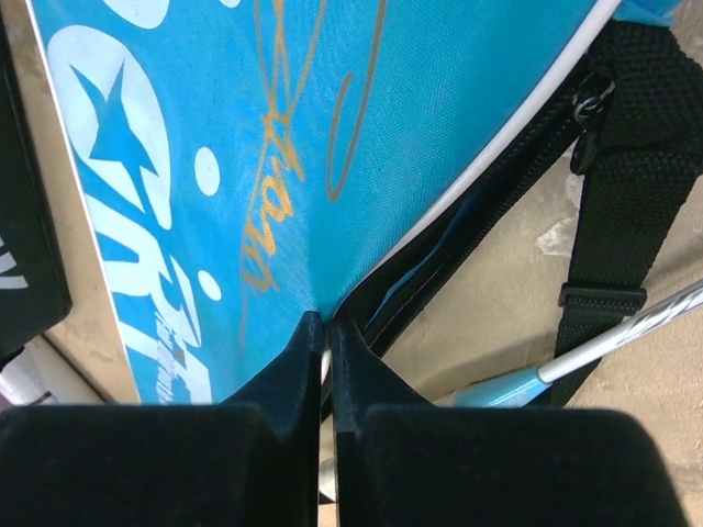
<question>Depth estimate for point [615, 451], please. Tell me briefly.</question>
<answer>Estimated at 0.033 m.</answer>
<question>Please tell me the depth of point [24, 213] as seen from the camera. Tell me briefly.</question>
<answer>Looks like 0.319 m.</answer>
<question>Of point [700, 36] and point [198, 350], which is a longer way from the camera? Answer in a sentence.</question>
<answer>It would be point [198, 350].</answer>
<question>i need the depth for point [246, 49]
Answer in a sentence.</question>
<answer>Point [246, 49] sits about 0.169 m away.</answer>
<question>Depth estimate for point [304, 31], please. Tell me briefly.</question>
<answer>Looks like 0.152 m.</answer>
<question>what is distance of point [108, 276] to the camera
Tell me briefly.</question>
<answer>Depth: 0.325 m.</answer>
